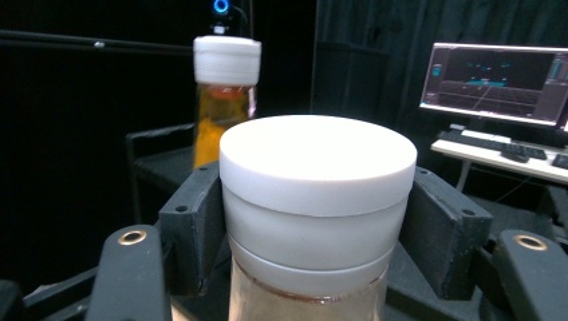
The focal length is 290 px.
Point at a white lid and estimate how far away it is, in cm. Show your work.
Pixel: (225, 55)
Endpoints: (194, 60), (259, 60)
Apparent span = 259 - 194 = 65 px
Physical span ≈ 5.2 cm
Distance = focal length · physical span / apparent span = 290 · 5.2 / 65 = 23.2 cm
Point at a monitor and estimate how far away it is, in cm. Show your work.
Pixel: (496, 83)
Endpoints: (491, 119), (498, 46)
Apparent span = √((498 - 491)² + (119 - 46)²) = 73 px
Physical span ≈ 34.2 cm
Distance = focal length · physical span / apparent span = 290 · 34.2 / 73 = 135.9 cm
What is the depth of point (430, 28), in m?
1.744
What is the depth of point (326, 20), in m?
2.113
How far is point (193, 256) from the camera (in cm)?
7.0
